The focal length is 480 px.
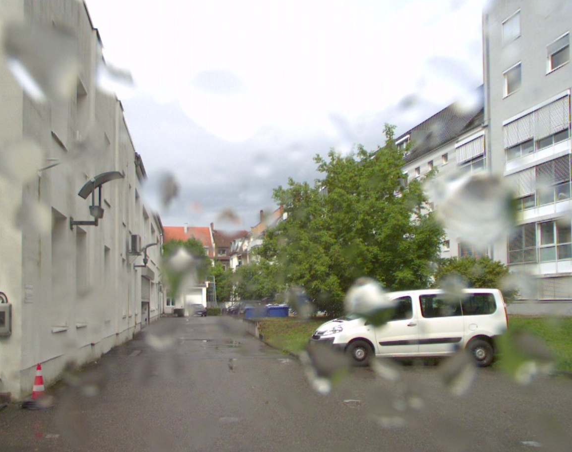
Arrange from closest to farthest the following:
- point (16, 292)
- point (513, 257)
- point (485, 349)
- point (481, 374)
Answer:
point (16, 292) < point (481, 374) < point (485, 349) < point (513, 257)

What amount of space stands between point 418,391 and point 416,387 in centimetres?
38

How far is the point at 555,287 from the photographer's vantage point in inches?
1114

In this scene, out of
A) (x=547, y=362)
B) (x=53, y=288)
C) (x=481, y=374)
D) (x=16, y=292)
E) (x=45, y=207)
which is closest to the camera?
(x=16, y=292)

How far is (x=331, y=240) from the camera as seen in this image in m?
21.4

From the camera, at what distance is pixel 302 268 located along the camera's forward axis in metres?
19.9

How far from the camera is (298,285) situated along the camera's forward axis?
22.5 m

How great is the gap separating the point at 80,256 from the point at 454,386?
341 inches

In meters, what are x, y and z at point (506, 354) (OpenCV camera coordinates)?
(5.38, 3.27, 13.14)

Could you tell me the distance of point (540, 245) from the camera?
29.6 meters

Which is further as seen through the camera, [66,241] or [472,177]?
[472,177]

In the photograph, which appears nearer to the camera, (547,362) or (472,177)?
(547,362)

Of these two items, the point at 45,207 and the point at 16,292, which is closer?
the point at 16,292

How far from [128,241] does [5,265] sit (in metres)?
13.2

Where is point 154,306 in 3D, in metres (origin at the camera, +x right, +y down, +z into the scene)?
(-11.02, 6.46, 38.04)

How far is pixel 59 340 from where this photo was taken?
8533 mm

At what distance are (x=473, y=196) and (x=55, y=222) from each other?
99.9ft

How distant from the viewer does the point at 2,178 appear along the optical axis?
678 centimetres

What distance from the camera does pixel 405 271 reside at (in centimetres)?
2002

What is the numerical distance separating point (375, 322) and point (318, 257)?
27.9ft

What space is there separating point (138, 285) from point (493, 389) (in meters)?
19.7

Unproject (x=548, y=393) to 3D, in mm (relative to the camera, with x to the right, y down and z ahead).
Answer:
(4025, 2651, 8219)

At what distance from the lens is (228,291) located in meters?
68.6
